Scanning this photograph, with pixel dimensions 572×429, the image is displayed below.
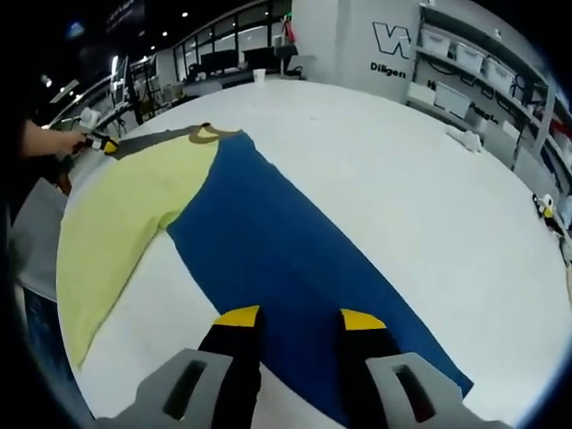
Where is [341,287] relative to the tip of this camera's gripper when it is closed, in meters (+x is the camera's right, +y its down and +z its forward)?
(0.023, -0.008, 0.005)

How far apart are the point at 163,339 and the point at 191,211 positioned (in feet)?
0.426

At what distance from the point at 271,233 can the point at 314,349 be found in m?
0.100

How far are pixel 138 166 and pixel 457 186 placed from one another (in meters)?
0.579

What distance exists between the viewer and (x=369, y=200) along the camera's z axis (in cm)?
19.4

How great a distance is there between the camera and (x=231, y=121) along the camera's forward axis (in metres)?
0.359

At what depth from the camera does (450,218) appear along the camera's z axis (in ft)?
0.592

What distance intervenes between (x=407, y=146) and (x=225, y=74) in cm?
265.8

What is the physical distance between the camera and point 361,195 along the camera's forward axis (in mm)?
200

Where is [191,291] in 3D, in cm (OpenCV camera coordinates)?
(-8.3, 5.4, 12.6)

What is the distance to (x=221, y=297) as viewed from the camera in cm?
12.5

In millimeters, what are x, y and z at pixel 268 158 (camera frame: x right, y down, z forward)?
(-38, -89, 247)

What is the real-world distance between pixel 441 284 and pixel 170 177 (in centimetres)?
34.7

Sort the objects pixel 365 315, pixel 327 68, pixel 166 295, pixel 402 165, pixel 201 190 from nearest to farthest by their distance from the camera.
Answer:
1. pixel 365 315
2. pixel 166 295
3. pixel 201 190
4. pixel 402 165
5. pixel 327 68

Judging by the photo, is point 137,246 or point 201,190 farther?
point 201,190

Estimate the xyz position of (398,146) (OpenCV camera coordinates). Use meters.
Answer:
(0.191, -0.145, 0.297)

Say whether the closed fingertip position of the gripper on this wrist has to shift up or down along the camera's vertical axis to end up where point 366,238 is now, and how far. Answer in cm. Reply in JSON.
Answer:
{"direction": "up", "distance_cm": 4.2}

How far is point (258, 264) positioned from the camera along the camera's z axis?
144 millimetres

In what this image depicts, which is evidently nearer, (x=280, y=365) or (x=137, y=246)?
(x=280, y=365)

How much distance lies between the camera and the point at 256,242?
15.6cm

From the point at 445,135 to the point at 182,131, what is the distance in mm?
750

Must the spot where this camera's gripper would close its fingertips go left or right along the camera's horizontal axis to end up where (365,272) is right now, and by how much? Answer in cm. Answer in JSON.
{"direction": "right", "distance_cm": 4.4}

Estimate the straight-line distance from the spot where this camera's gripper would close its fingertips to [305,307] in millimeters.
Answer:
8

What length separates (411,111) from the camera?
0.560 metres

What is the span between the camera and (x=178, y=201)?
0.613 feet

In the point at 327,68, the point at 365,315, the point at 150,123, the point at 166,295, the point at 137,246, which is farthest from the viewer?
the point at 327,68

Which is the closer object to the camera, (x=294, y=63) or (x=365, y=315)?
(x=365, y=315)
